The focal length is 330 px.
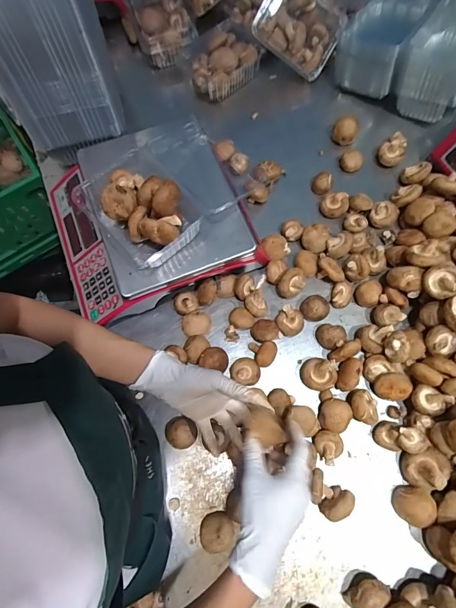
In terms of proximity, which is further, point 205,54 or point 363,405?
point 205,54

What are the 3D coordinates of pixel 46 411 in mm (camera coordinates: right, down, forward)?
(-143, 85, 265)

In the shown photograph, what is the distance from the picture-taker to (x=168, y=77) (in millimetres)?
784

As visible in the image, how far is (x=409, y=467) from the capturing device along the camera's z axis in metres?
0.483

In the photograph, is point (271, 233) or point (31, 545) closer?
point (31, 545)

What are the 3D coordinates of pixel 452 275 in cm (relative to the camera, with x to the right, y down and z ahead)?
(33.1, -4.3, 48.9)

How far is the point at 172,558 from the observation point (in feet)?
1.560

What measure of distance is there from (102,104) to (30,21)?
13.6 centimetres

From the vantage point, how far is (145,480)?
41.1 cm

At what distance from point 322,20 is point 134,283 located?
723mm

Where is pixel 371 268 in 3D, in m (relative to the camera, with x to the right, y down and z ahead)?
(0.247, -0.061, 0.572)

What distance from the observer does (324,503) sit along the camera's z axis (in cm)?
47.2

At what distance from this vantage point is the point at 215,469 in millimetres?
512

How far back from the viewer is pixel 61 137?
0.621m

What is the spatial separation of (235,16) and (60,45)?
0.508 m

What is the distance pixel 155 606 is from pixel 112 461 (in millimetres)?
301

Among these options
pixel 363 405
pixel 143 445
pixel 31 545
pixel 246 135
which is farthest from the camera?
pixel 246 135

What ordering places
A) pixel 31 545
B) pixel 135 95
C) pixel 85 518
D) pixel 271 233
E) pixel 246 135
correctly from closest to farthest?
pixel 31 545 → pixel 85 518 → pixel 271 233 → pixel 246 135 → pixel 135 95

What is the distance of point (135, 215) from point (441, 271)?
46.4cm

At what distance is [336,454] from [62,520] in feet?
1.266

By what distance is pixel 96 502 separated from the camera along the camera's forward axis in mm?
263

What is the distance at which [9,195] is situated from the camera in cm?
70.0

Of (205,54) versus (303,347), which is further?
(205,54)
